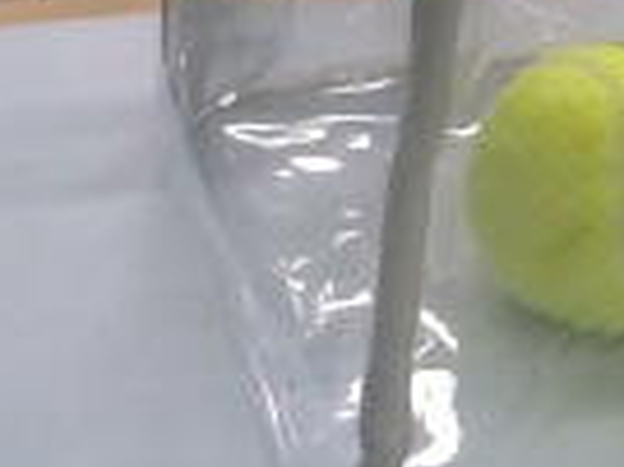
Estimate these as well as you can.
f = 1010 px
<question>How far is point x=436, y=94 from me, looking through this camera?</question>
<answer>About 4.8 in.</answer>
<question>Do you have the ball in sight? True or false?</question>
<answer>True.</answer>
